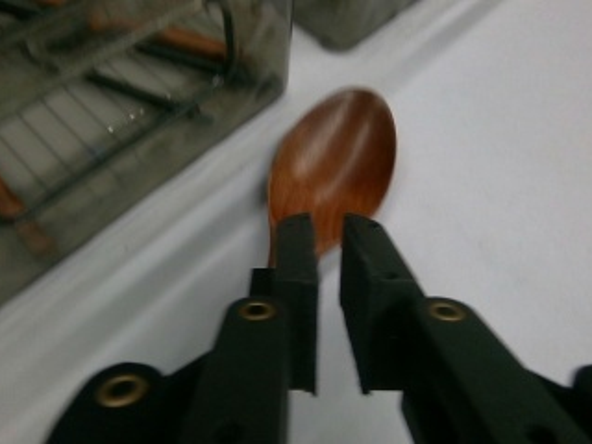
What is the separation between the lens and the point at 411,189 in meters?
0.155

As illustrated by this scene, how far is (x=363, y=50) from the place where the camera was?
18.6cm

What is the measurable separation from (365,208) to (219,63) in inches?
3.48

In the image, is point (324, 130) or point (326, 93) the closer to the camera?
point (324, 130)

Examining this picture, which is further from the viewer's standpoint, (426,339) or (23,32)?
(23,32)

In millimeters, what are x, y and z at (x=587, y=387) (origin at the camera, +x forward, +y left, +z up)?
(56, -41, -23)

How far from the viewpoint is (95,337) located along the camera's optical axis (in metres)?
0.124

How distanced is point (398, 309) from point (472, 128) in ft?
0.404

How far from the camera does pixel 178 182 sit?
150mm

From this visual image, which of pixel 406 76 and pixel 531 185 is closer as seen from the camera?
pixel 531 185

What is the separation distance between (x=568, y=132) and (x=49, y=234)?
20.4cm

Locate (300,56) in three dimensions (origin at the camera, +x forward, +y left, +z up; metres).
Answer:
(0.182, -0.002, 0.076)

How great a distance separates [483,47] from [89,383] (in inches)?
8.27

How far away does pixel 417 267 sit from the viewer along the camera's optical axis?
0.141 metres

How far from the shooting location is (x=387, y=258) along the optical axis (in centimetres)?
8.2

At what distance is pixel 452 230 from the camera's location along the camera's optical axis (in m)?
0.149

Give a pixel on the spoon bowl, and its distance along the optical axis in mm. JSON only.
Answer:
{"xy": [333, 161], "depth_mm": 145}

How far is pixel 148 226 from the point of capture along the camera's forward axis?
0.142m
